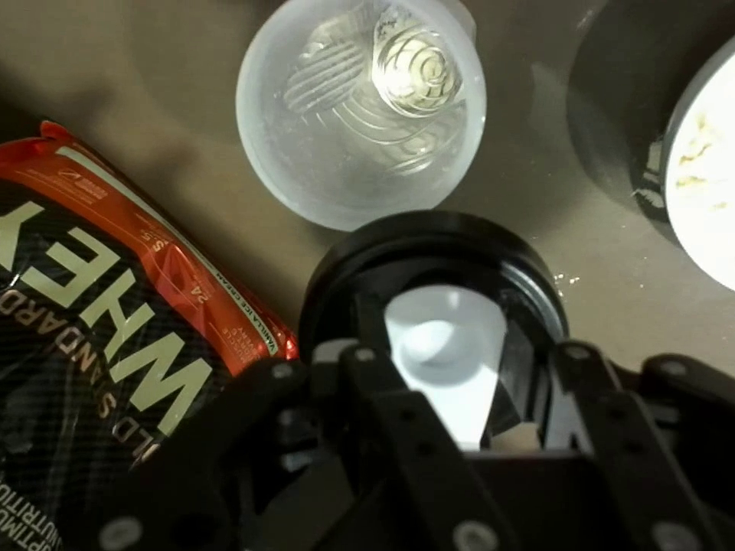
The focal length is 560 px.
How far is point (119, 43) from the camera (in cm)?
41.3
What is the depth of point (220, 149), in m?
0.433
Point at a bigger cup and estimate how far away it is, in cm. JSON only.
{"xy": [361, 83], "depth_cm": 33.6}
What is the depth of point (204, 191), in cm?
45.5
